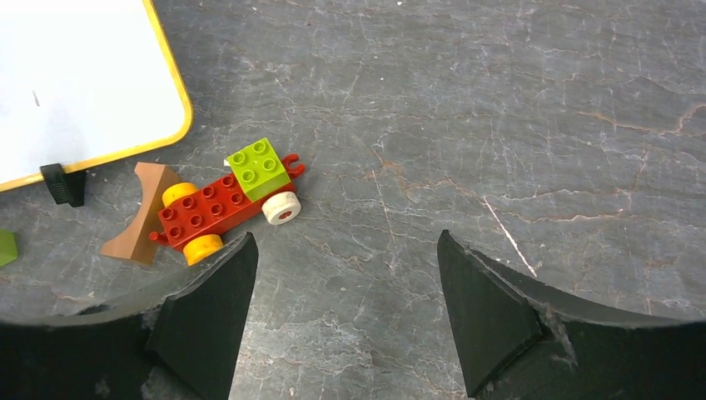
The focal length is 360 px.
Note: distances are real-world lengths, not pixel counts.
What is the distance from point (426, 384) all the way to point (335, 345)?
0.064m

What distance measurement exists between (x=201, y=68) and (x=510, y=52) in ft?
0.953

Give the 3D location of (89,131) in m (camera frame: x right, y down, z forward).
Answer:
(-0.199, -0.053, 0.272)

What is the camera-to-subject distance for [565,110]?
303mm

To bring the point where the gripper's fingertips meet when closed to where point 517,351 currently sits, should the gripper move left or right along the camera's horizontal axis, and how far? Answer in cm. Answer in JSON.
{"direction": "right", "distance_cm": 3.8}

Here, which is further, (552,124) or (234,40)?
(234,40)

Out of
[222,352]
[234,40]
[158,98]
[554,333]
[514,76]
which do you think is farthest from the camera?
[234,40]

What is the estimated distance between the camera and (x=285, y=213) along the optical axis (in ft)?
0.892

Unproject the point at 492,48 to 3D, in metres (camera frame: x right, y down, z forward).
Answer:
(0.131, -0.141, 0.332)

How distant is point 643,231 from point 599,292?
0.061 m

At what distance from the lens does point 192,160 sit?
1.004 ft

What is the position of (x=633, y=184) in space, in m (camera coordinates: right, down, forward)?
(0.219, -0.013, 0.276)

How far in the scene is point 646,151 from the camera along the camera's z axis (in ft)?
0.936

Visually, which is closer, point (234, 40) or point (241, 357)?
point (241, 357)

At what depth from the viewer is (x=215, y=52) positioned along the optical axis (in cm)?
34.9

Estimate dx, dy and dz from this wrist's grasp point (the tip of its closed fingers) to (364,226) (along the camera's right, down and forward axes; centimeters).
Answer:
(1.2, 0.2, 12.6)

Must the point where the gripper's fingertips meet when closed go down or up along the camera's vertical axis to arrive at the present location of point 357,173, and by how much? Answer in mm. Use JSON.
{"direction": "up", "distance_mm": 39}

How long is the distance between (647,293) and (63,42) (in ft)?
1.467

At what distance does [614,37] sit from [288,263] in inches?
13.99

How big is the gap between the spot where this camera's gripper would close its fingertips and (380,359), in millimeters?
129

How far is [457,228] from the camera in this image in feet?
0.888

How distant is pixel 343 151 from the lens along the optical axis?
0.987 feet

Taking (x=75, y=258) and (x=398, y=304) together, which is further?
(x=75, y=258)

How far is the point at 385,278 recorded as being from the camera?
0.853 feet

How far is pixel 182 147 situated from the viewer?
311 millimetres

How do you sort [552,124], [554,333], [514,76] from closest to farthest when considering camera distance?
[554,333]
[552,124]
[514,76]

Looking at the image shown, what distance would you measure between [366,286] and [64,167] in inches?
9.76
